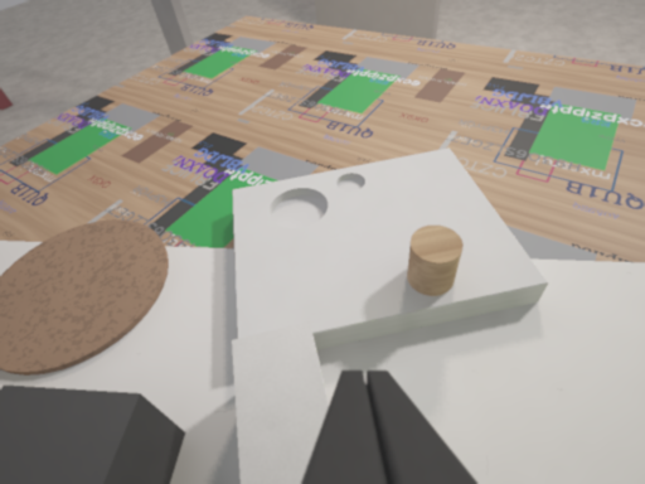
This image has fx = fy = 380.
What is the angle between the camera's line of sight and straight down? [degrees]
43

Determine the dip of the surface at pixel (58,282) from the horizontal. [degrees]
0

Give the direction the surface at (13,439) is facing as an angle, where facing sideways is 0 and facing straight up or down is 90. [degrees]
90

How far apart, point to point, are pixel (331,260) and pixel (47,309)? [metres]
0.16

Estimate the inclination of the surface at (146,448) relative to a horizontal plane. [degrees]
90

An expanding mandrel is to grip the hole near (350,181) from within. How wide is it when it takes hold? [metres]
0.02

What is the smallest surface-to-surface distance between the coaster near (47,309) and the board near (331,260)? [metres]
0.04

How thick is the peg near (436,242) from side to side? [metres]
0.02

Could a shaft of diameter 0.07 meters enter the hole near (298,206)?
No.

